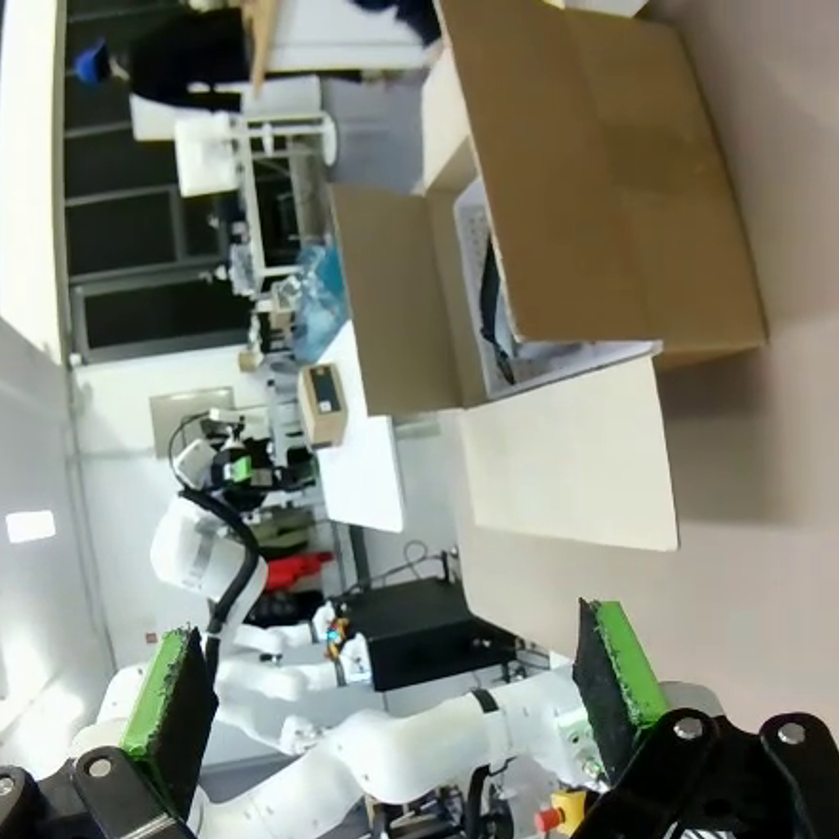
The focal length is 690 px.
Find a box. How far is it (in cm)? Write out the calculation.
Location: (320, 400)
Edge pixels: (316, 367), (328, 446)
Size in the image = √((328 − 316)² + (446 − 367)²) = 80 px
Actual size ≈ 24.9 cm
Distance from the camera = focal length × actual size / size in the image = 690 × 24.9 / 80 = 214.8 cm
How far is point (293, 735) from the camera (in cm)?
259.9
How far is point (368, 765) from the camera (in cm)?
86.3
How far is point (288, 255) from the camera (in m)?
5.158
